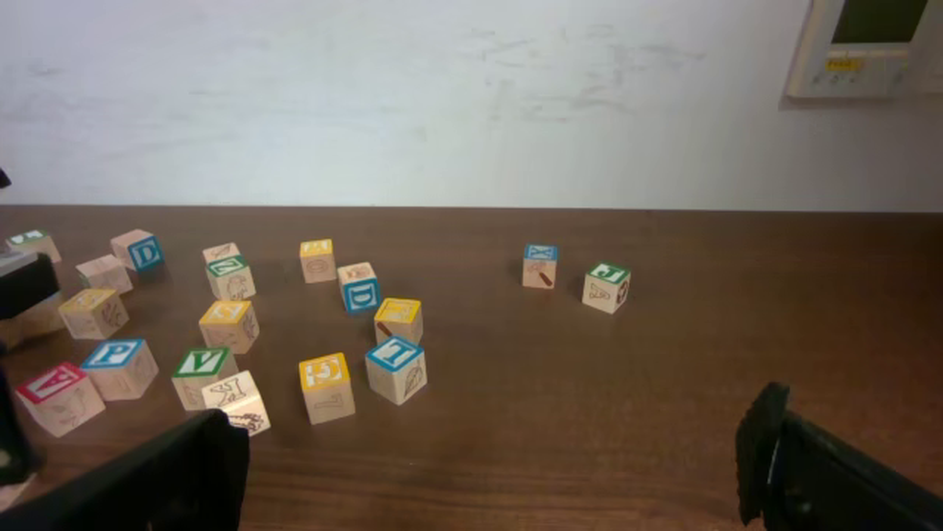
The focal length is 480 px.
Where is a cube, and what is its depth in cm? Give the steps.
Pixel: (326, 376)
Endpoints: (319, 357), (334, 417)
Apparent span = sqrt((334 - 319)^2 + (417 - 357)^2) = 62 px
Actual span ≈ 4.1 cm
Distance = focal length * actual span / apparent span = 480 * 4.1 / 62 = 31.7 cm
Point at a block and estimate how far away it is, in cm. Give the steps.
Pixel: (398, 376)
Endpoints: (372, 389), (421, 348)
Apparent span = sqrt((421 - 372)^2 + (389 - 348)^2) = 64 px
Actual span ≈ 4.5 cm
Distance = focal length * actual span / apparent span = 480 * 4.5 / 64 = 33.8 cm
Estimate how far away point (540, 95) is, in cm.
56.5
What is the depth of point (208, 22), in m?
0.54
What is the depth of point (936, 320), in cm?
41.0
